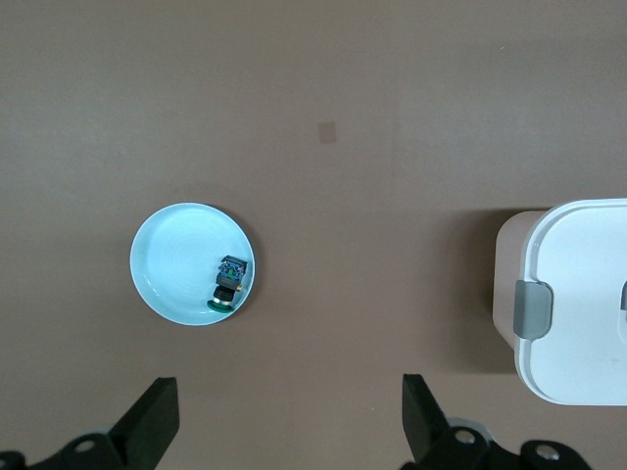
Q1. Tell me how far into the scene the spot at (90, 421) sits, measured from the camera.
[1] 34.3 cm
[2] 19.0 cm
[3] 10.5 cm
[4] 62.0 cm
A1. [4] 62.0 cm

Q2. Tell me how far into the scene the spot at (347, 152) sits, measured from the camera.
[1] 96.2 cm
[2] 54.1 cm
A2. [2] 54.1 cm

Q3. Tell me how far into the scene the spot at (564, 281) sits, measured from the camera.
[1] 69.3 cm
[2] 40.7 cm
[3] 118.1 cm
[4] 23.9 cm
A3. [2] 40.7 cm

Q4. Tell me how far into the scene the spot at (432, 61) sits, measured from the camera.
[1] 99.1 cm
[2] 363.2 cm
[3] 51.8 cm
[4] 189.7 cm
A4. [3] 51.8 cm

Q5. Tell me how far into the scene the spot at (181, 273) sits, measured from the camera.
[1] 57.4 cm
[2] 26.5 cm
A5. [1] 57.4 cm

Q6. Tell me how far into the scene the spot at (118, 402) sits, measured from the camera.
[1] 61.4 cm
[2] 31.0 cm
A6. [1] 61.4 cm

